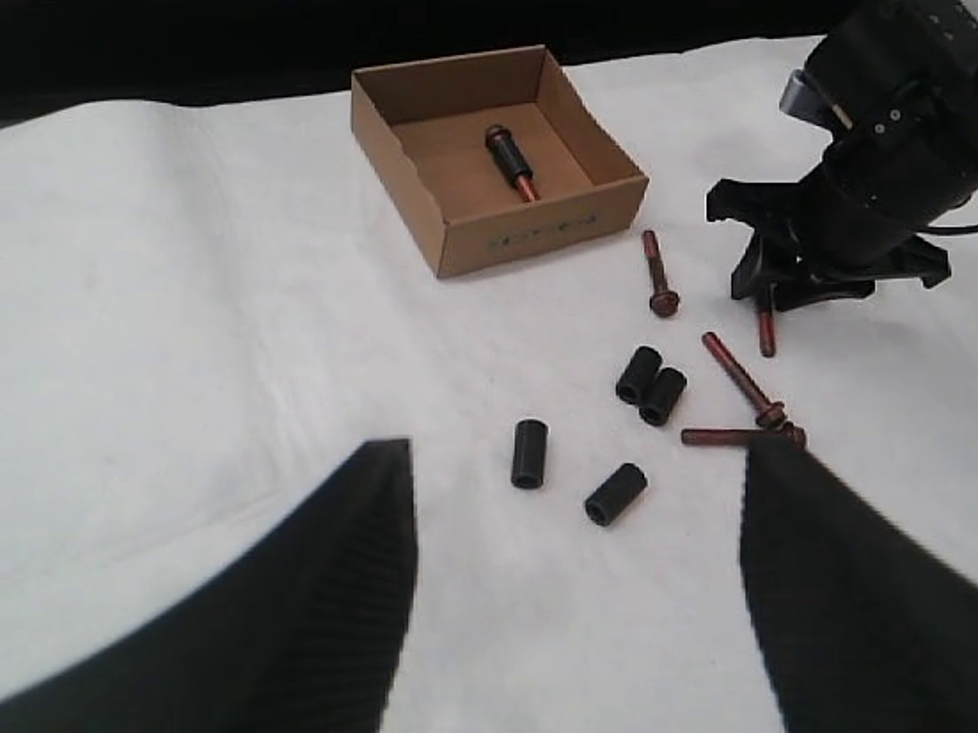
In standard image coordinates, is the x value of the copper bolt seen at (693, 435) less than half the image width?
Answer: No.
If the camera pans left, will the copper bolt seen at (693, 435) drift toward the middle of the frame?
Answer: No.
